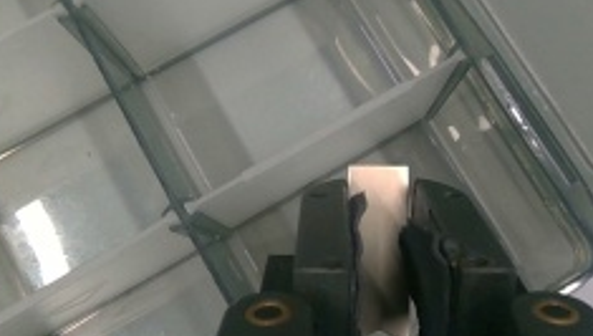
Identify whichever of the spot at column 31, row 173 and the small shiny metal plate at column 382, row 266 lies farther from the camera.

spot at column 31, row 173

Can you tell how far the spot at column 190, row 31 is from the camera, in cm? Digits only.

14.3

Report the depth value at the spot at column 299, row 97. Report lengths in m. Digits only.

0.150

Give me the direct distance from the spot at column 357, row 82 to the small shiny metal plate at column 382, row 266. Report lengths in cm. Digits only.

7.2

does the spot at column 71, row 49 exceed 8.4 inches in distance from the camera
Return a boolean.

False

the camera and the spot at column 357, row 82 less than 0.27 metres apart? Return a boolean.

True

